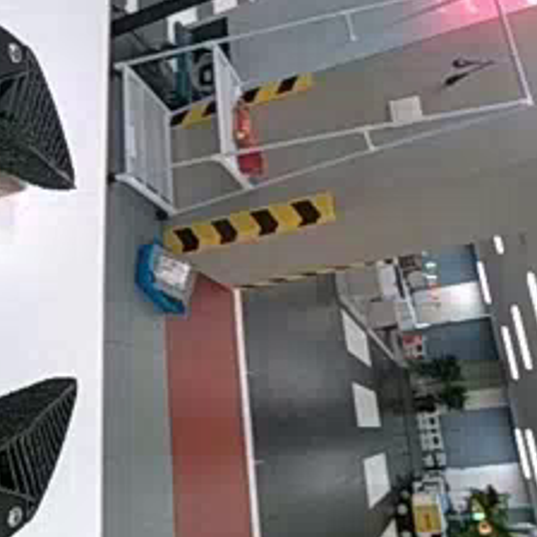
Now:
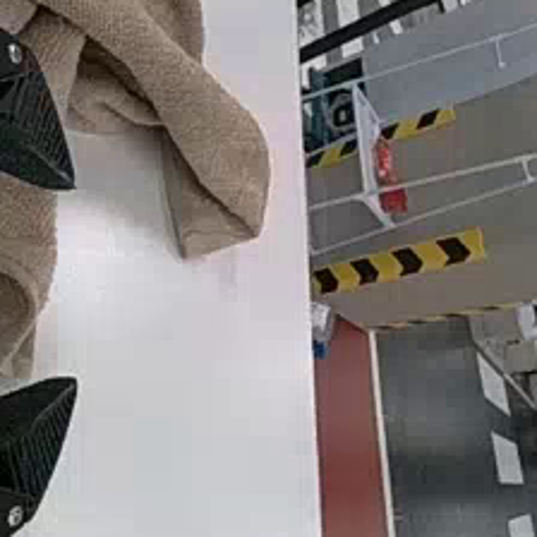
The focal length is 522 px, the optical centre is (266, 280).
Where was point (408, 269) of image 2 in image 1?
[265, 230]
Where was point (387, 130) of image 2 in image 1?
[248, 93]
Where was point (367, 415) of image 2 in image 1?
[230, 370]
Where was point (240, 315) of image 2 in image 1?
[15, 260]
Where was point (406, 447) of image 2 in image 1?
[267, 400]
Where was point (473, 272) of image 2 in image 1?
[325, 233]
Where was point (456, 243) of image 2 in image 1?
[308, 205]
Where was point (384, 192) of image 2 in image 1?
[242, 155]
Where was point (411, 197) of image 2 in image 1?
[267, 160]
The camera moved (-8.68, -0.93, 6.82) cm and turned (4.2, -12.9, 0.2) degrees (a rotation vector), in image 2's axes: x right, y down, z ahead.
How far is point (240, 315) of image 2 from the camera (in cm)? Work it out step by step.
Match in image 1: (15, 260)
Lens distortion: small
Corrected for the turn = (15, 260) rotated by (-4.2, 12.9, -0.2) degrees = (148, 299)
Parallax in x = 148 − 240 = -92 px
Pixels from centre = 148 − 266 = -118 px
Depth = (focal length × move right − pixels from centre × move ahead) ÷ parallax = (522 × (-8.68) − (-118) × 6.82) ÷ (-92) = (-4530.96 − (-804.76)) ÷ (-92) = -3726.2 ÷ (-92) = 40.5 cm
